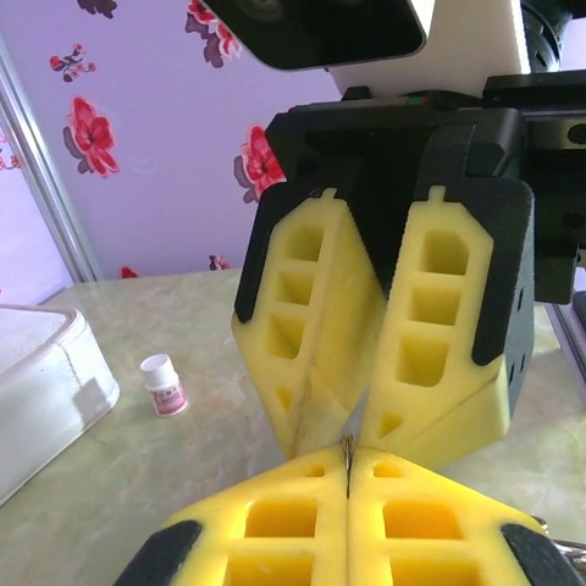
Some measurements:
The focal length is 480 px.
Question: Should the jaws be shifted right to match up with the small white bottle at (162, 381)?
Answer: no

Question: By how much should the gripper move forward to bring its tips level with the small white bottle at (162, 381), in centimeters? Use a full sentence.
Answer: Along the tool axis, the small white bottle at (162, 381) sits beyond the tool tip by 25.2 cm.

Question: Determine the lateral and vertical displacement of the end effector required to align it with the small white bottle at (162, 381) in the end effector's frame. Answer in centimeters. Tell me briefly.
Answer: You'd move 16.2 cm to the left and 19.7 cm down.

